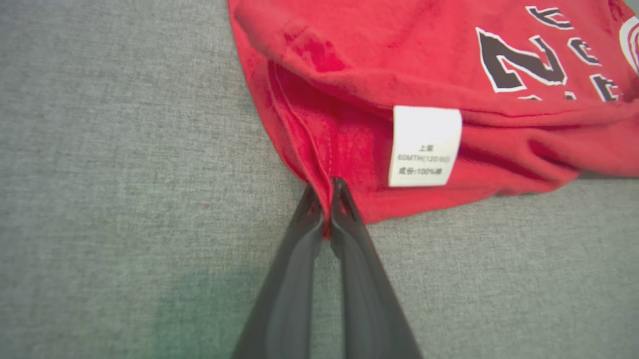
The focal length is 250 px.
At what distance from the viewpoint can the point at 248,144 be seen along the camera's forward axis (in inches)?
3.88

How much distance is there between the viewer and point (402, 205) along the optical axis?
105 mm

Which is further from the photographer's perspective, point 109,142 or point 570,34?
point 570,34

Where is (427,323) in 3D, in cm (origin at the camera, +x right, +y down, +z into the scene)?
(4.4, 6.2, 9.7)

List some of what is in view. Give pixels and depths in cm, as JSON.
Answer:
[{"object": "white care label", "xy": [424, 147], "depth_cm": 9.4}]

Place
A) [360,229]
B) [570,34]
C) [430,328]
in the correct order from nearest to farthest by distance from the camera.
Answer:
[360,229], [430,328], [570,34]

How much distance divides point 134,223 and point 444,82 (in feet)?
0.513

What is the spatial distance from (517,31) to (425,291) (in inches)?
7.53

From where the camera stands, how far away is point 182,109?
96 mm

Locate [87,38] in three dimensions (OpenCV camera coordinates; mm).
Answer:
(-97, -56, 97)

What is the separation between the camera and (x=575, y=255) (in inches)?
4.87

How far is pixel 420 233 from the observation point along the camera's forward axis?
106 millimetres

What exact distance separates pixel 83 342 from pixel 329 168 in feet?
0.328

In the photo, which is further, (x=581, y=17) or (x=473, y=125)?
(x=581, y=17)

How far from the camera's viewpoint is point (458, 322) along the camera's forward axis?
0.100 meters

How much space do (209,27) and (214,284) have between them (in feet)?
0.365

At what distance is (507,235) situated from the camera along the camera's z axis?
116 millimetres

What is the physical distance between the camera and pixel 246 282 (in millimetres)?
85
